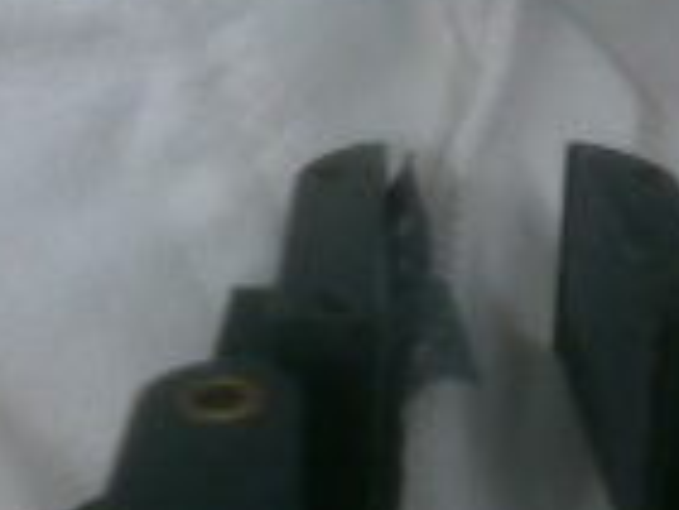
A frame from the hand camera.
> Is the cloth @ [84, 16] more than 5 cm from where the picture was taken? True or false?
True.
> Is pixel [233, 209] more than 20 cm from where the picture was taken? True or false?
False.
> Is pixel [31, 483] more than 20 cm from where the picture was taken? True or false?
False.
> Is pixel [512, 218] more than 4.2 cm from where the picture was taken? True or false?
True.
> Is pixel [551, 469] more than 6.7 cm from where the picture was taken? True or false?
True.
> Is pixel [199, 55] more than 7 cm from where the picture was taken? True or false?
True.
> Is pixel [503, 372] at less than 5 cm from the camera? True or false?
False.
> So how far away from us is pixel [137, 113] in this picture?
10 cm, roughly.
